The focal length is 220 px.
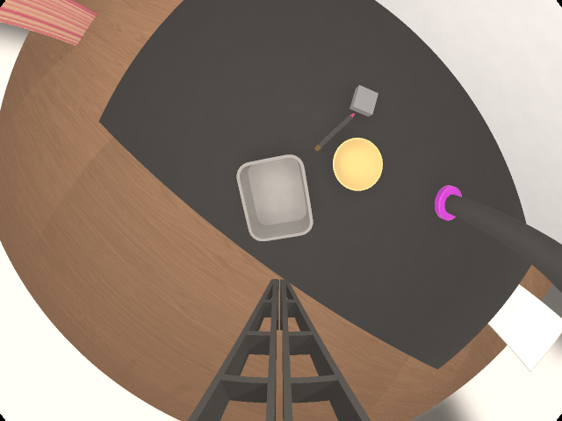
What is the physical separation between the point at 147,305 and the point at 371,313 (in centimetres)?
169.3

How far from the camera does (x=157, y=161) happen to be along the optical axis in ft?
1.470

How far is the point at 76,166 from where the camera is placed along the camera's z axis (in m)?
1.145

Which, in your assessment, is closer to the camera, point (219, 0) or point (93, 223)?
point (219, 0)

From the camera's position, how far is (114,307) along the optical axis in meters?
1.476

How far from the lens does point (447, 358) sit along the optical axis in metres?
0.619

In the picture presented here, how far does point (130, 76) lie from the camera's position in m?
0.391

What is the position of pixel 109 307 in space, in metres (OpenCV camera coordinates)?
(-1.677, 0.948, 1.486)

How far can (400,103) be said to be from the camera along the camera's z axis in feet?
1.294

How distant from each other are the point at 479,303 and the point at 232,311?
144.9 centimetres

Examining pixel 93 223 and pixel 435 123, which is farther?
pixel 93 223

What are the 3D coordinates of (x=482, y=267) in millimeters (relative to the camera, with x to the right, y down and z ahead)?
(695, 198, 494)

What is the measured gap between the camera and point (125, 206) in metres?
1.210

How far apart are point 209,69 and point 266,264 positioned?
0.473m

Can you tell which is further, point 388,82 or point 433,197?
point 433,197

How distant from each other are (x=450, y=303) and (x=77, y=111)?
249.8cm

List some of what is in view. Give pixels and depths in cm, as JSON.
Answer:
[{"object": "pen", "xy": [334, 132], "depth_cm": 41.2}, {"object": "block", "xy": [363, 101], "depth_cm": 37.6}, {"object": "bowl", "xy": [357, 164], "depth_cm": 43.2}, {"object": "bin", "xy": [275, 197], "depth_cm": 45.8}]

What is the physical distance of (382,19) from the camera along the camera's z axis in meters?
0.337
